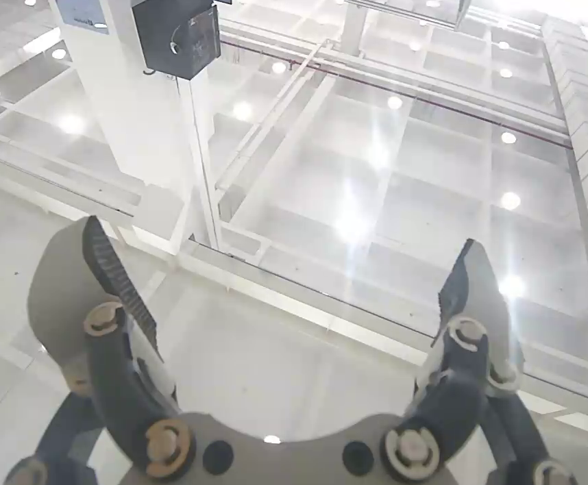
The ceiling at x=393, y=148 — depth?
3.85 meters.
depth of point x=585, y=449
2.30 meters.
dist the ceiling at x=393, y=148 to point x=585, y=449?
3.23 meters.
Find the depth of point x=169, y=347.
2.76 meters.
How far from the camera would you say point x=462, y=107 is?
4.26 meters.
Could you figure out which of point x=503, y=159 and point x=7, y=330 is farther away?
Point x=503, y=159.
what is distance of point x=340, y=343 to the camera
2.79 meters.
